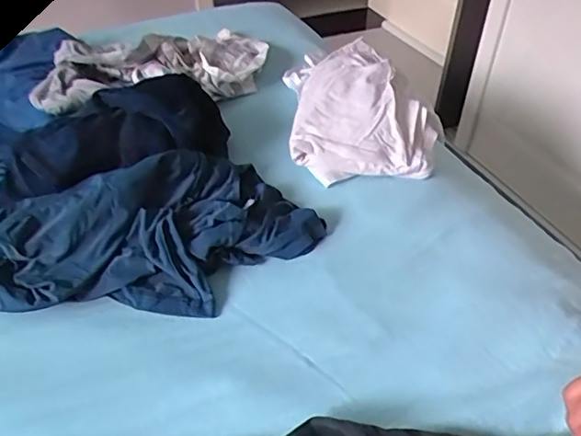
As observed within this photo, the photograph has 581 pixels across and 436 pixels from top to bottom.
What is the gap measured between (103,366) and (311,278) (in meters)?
0.210

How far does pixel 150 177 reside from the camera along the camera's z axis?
22.29 inches

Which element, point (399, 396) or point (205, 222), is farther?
point (205, 222)

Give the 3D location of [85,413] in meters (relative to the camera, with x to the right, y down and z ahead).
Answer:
(-0.164, 0.156, 0.437)

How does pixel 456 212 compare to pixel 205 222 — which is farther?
pixel 456 212

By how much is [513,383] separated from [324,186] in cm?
30.1

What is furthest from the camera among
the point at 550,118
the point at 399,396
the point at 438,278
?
the point at 550,118

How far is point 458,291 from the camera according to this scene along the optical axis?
1.777ft

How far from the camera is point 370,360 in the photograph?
0.479m

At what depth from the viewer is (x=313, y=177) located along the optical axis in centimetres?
66.2

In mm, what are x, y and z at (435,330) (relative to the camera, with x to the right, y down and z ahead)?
(134, 104, 508)

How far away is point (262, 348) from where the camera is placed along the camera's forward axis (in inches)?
19.11

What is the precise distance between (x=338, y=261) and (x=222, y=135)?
223mm

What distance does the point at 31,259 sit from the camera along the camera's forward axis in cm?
52.2

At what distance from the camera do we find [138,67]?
74.2cm

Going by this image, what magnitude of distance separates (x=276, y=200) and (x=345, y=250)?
94 mm

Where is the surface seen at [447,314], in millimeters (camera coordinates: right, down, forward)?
(150, 92, 523)

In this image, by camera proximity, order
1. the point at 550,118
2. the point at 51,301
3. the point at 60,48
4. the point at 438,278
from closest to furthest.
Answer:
the point at 51,301
the point at 438,278
the point at 60,48
the point at 550,118

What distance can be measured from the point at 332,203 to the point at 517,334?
234 mm

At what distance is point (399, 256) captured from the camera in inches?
22.52

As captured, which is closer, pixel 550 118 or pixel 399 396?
pixel 399 396

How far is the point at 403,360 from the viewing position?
482 mm

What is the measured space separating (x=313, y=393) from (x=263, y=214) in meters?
0.198
